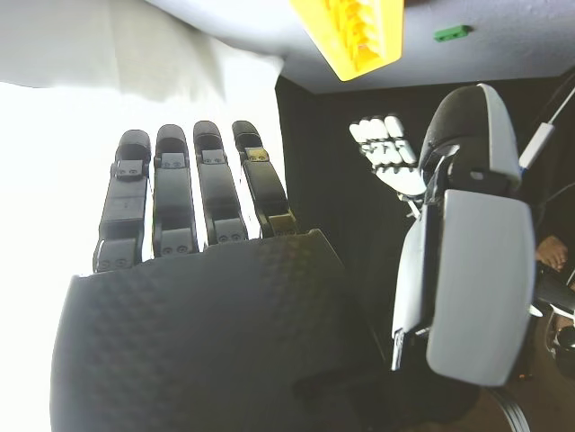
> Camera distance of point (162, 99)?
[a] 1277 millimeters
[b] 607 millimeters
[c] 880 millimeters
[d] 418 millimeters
d
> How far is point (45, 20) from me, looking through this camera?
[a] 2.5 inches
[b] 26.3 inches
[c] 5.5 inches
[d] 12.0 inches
d
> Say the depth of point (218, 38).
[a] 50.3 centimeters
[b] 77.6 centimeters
a
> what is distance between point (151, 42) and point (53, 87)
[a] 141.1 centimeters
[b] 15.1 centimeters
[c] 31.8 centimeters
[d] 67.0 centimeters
b
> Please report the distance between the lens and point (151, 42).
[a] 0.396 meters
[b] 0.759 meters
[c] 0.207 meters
a
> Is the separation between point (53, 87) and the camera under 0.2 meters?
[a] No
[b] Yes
a
